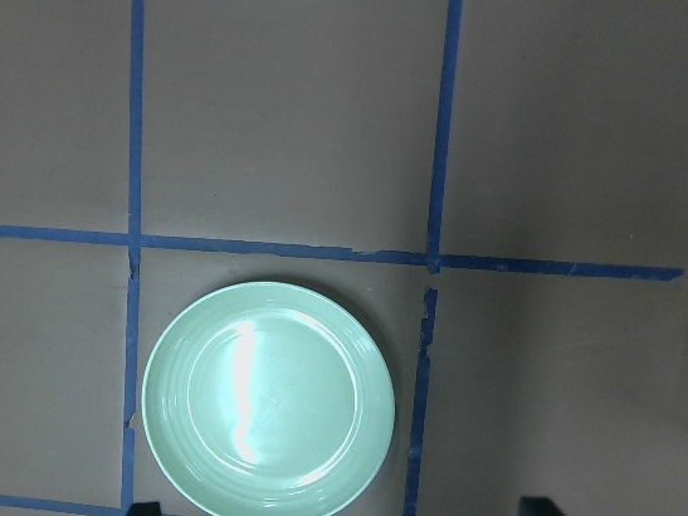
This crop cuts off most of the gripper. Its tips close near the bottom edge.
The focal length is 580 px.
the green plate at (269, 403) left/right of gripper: left
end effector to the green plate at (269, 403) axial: 12.5 inches
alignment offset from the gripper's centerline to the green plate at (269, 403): left: 1.2 inches and down: 2.3 inches
